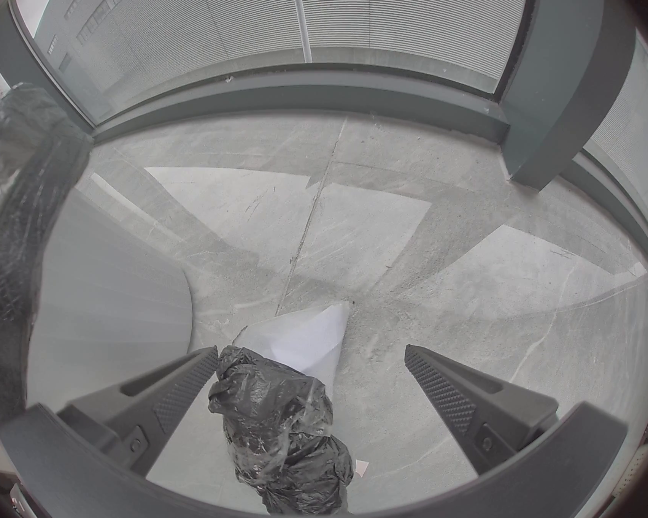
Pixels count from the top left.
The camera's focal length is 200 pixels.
[INFO] shallower of the surface at (261, 263) and the surface at (166, 96): the surface at (261, 263)
[INFO] the surface at (348, 229) to the surface at (166, 96) straight line: 0.603 meters
[INFO] front-most of the surface at (158, 202), the surface at (354, 307): the surface at (354, 307)
[INFO] camera range to the surface at (413, 398): 0.151 meters
